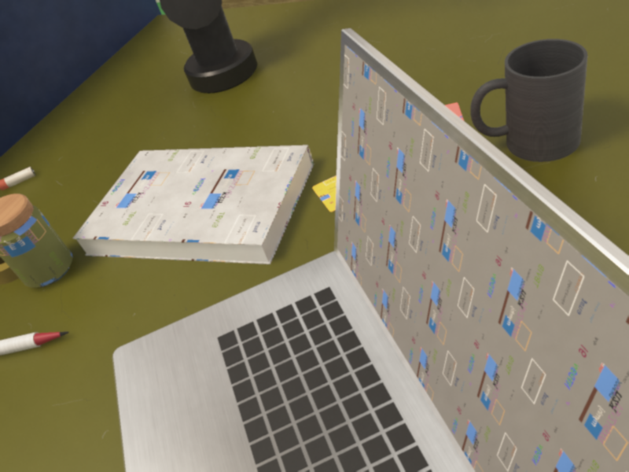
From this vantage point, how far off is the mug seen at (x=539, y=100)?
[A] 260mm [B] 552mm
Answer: B
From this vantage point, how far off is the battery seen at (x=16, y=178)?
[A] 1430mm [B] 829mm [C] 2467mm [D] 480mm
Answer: B
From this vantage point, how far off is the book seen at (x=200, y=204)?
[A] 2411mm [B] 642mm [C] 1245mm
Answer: B
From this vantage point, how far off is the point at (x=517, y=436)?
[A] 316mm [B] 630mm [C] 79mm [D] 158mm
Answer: A
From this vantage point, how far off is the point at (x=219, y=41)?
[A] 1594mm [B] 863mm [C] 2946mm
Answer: B
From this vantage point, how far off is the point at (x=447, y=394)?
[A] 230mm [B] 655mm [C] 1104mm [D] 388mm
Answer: D
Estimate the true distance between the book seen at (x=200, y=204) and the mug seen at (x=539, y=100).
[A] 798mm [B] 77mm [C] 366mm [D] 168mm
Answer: C
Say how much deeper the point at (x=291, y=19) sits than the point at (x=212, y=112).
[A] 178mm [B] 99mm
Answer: A
